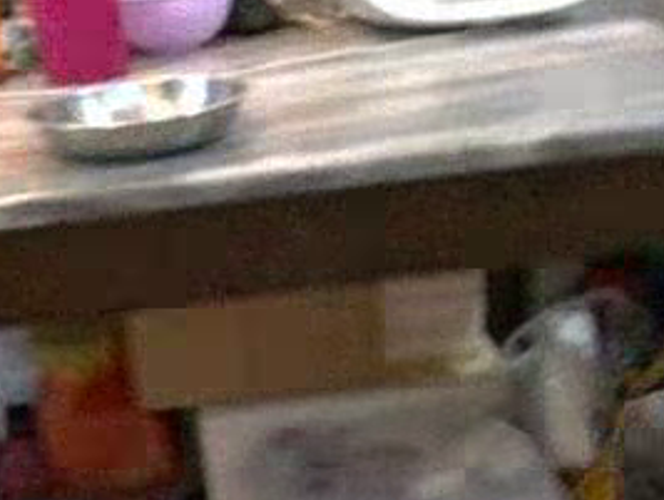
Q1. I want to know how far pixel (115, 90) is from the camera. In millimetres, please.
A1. Measured from the camera, pixel (115, 90) is 767 millimetres away.

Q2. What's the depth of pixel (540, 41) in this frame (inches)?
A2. Seen from the camera, pixel (540, 41) lies at a depth of 36.8 inches.

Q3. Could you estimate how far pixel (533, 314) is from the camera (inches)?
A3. Along the camera's viewing axis, pixel (533, 314) is 48.0 inches out.

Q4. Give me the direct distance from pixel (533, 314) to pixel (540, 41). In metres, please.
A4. Measured point to point, pixel (533, 314) and pixel (540, 41) are 0.391 metres apart.

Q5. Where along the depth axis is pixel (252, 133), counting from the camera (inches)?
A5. The distance from the camera to pixel (252, 133) is 28.2 inches.

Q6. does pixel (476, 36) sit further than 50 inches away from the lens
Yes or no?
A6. no

